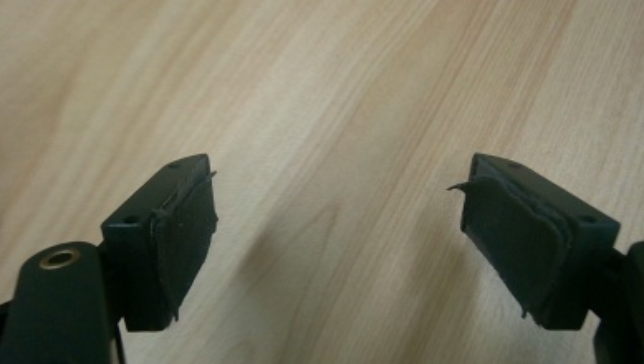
> What is the distance between the camera and point 121,63? No need to be exact. Use a full sentence.
The distance from the camera to point 121,63 is 15 centimeters.
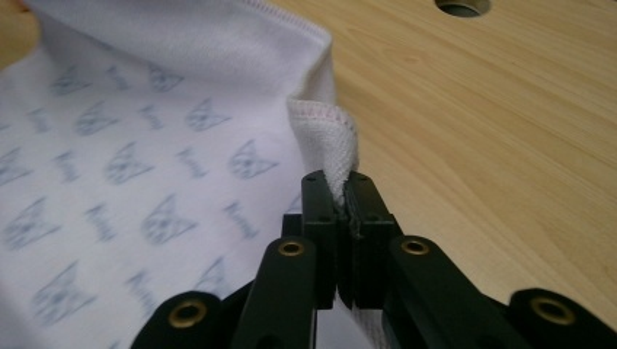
> What is the distance between the camera and point 120,199? No need to be exact. Use a full sentence.
The distance from the camera to point 120,199 is 19 centimeters.
